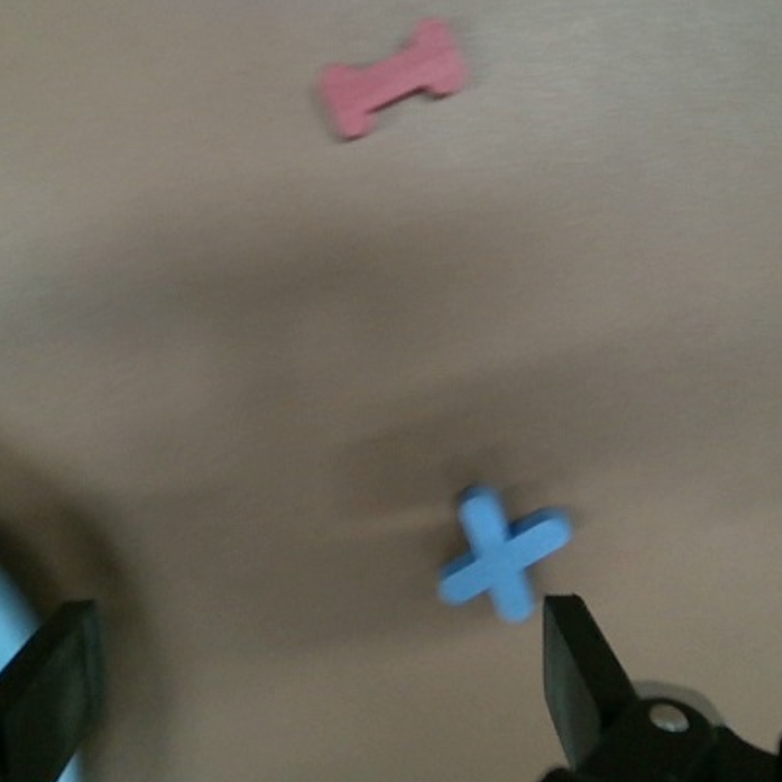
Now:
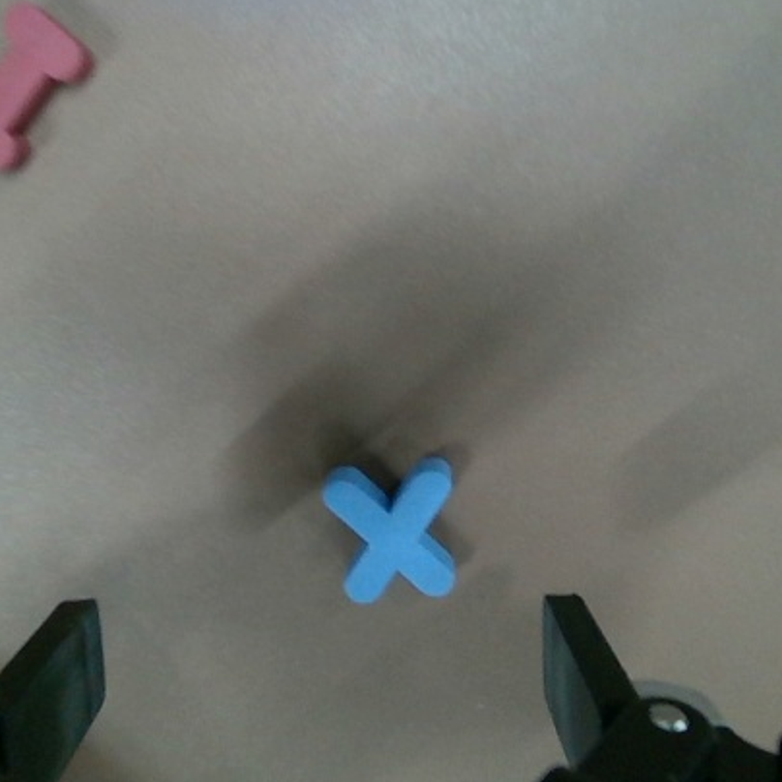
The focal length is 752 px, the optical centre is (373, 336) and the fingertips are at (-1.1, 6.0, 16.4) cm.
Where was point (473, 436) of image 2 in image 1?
[599, 506]
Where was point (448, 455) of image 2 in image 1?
[574, 512]
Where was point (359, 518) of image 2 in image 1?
[481, 534]
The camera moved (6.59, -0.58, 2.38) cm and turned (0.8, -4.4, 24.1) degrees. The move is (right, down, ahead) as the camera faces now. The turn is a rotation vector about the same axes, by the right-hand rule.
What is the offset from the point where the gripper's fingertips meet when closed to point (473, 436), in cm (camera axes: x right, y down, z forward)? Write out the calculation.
In image 1: (599, 506)
Lens distortion: small
Without the rotation = (599, 506) rotated by (-0.8, 4.4, -24.1) degrees = (717, 399)
Parallax in x = 717 - 473 = 244 px
Pixels from centre = 717 - 373 = 344 px
Depth = (focal length * move right - pixels from centre * move ahead) / parallax = (752 * 6.59 - 344 * 2.38) / 244 = (4955.68 - 818.72) / 244 = 4136.96 / 244 = 17.0 cm
Right of the camera = (x - centre x) * depth / focal length = (473 - 373) * 17.0 / 752 = 2.3 cm
Down from the camera = (y - centre y) * depth / focal length = (436 - 336) * 17.0 / 752 = 2.3 cm
Offset = (right, down, depth) - fingertips = (2.3, 2.3, 17.0) - (-1.1, 6.0, 16.4) = (3.4, -3.7, 0.6) cm
Is that point where the fingertips would close? no
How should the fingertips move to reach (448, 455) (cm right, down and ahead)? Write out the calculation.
In image 1: (574, 512)
Lens distortion: small
Without the rotation = (574, 512) rotated by (-0.8, 4.4, -24.1) degrees = (695, 415)
Parallax in x = 695 - 448 = 247 px
Pixels from centre = 695 - 373 = 322 px
Depth = (focal length * move right - pixels from centre * move ahead) / parallax = (752 * 6.59 - 322 * 2.38) / 247 = (4955.68 - 766.36) / 247 = 4189.32 / 247 = 17.0 cm
Right of the camera = (x - centre x) * depth / focal length = (448 - 373) * 17.0 / 752 = 1.7 cm
Down from the camera = (y - centre y) * depth / focal length = (455 - 336) * 17.0 / 752 = 2.7 cm
Offset = (right, down, depth) - fingertips = (1.7, 2.7, 17.0) - (-1.1, 6.0, 16.4) = (2.8, -3.3, 0.6) cm
Is that point where the fingertips would close? no
